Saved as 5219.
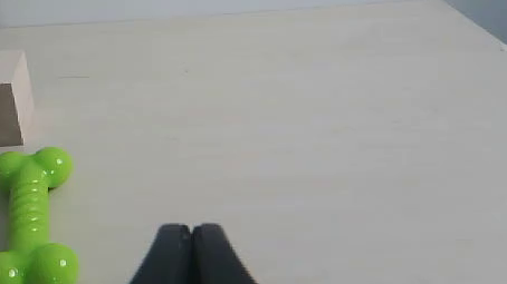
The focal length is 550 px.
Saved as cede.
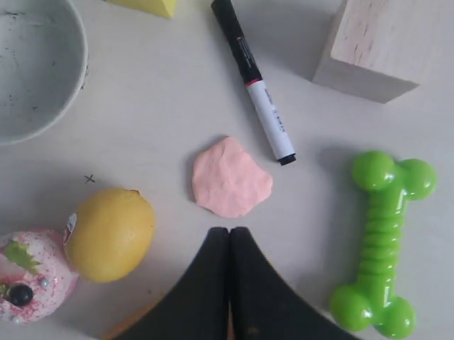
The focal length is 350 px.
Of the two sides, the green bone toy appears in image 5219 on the left.
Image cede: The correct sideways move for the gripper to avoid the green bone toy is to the left.
